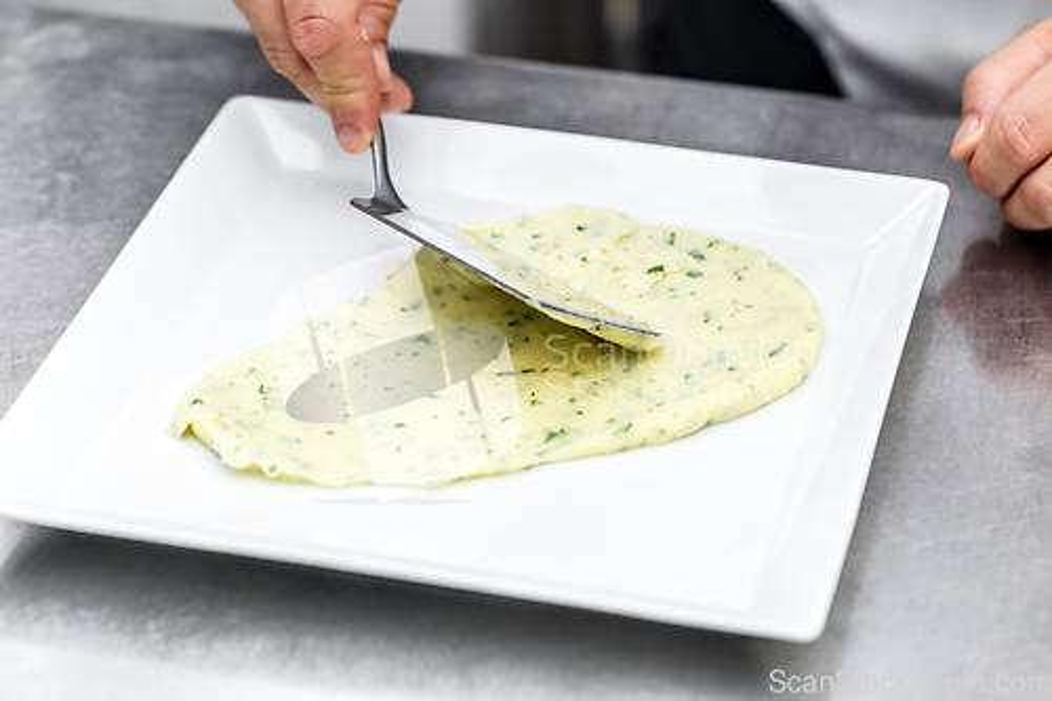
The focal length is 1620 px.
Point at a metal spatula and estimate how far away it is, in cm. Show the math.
Location: (499, 264)
Opposite edges: (375, 192), (653, 348)
Apparent size = sqrt((653 - 375)**2 + (348 - 192)**2) = 319 px
True size ~ 9.7 cm
Depth = focal length * true size / apparent size = 1620 * 9.7 / 319 = 49.3 cm
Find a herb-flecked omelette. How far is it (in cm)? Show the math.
Location: (524, 371)
Opposite edges: (171, 428), (815, 308)
Apparent size = sqrt((815 - 171)**2 + (428 - 308)**2) = 655 px
True size ~ 19.7 cm
Depth = focal length * true size / apparent size = 1620 * 19.7 / 655 = 48.7 cm
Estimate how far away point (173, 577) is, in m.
0.443
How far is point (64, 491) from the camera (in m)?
0.450
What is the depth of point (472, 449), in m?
0.460
